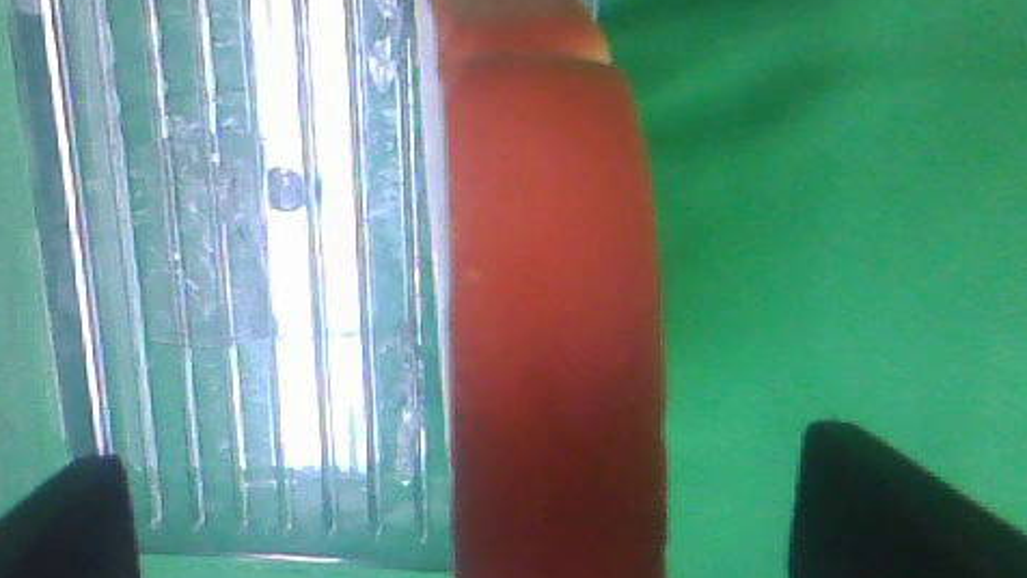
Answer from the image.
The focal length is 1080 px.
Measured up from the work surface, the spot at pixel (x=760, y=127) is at 0.0 inches.
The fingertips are 4.8 inches off the work surface.
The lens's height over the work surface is 8.9 inches.
